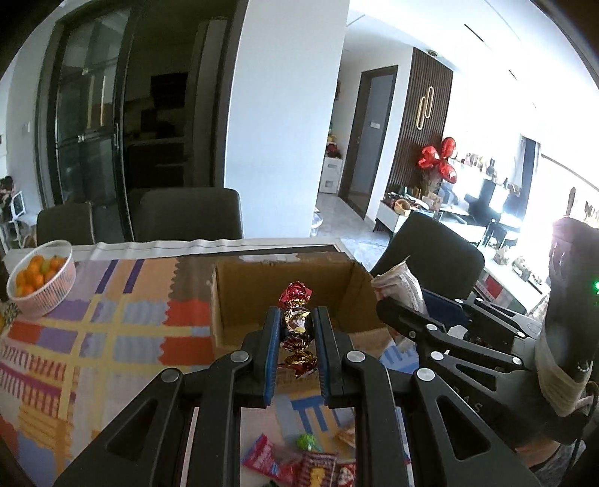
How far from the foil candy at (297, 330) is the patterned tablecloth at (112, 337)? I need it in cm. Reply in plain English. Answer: Straight-line distance, the patterned tablecloth at (112, 337) to the foil candy at (297, 330): 42.1 centimeters.
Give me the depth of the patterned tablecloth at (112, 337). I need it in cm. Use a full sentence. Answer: From the viewpoint of this photo, the patterned tablecloth at (112, 337) is 31.1 centimeters away.
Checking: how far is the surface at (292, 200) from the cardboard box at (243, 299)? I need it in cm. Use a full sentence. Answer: The distance separating the surface at (292, 200) and the cardboard box at (243, 299) is roughly 117.9 centimeters.
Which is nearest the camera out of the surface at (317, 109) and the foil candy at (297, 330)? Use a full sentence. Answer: Depth-wise, of the surface at (317, 109) and the foil candy at (297, 330), the nearer is the foil candy at (297, 330).
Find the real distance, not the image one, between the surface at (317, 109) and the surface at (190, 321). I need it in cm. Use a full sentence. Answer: Between the surface at (317, 109) and the surface at (190, 321), the distance is 128.3 centimeters.
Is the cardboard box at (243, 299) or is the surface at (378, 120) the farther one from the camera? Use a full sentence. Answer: Of the cardboard box at (243, 299) and the surface at (378, 120), the one with the larger depth is the surface at (378, 120).
